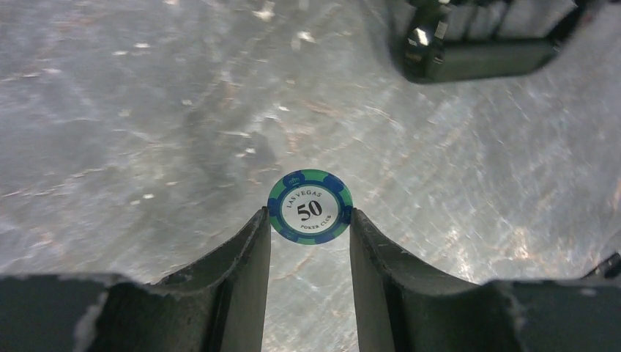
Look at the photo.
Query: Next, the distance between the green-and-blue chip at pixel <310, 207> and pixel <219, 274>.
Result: 72 millimeters
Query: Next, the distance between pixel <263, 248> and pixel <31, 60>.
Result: 139 millimeters
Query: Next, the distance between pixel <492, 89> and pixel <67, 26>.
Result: 261 millimeters
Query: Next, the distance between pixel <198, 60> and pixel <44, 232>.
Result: 118 millimeters
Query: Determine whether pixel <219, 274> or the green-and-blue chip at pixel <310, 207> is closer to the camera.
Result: Pixel <219, 274>
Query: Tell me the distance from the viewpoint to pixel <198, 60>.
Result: 165 millimeters
